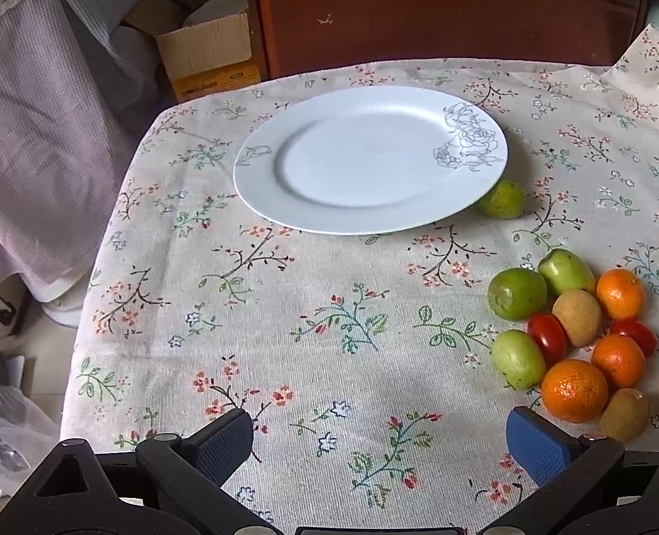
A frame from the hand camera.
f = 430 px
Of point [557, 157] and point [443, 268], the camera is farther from point [557, 157].
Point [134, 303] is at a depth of 0.26 m.
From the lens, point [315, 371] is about 0.22 m away.
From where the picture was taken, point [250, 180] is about 0.31 m away.
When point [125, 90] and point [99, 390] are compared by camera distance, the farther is point [125, 90].
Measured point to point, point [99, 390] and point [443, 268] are 0.22 m apart.
